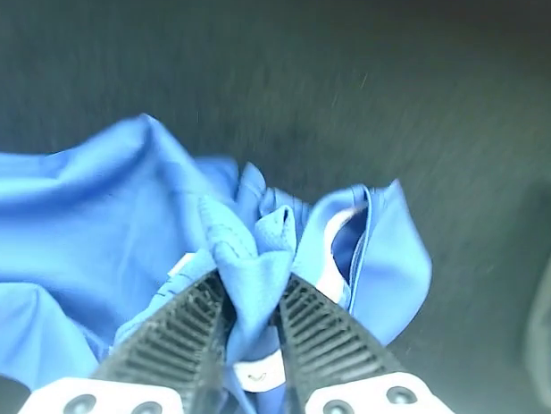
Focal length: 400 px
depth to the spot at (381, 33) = 27 centimetres
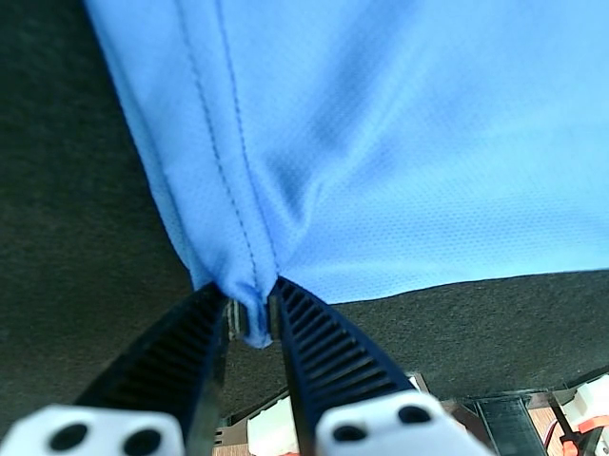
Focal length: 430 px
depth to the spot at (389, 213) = 13 centimetres
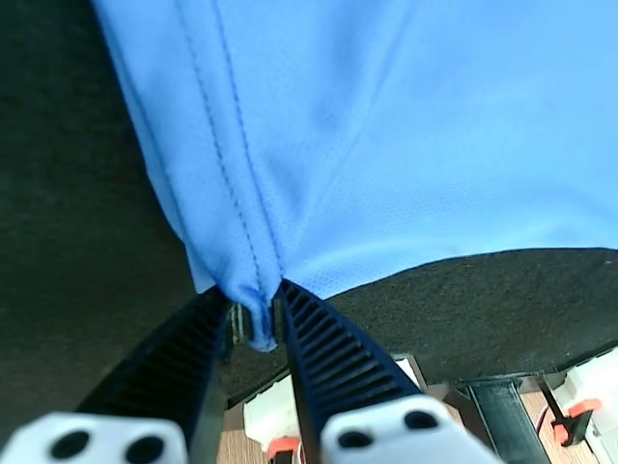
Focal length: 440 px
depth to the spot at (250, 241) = 12 centimetres
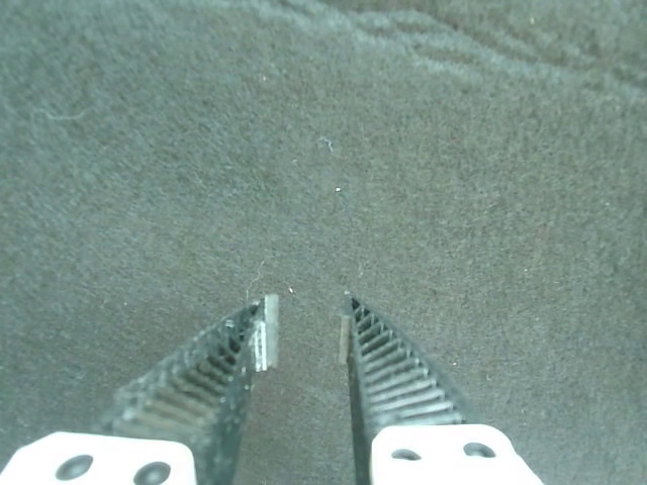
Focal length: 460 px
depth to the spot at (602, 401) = 22 centimetres
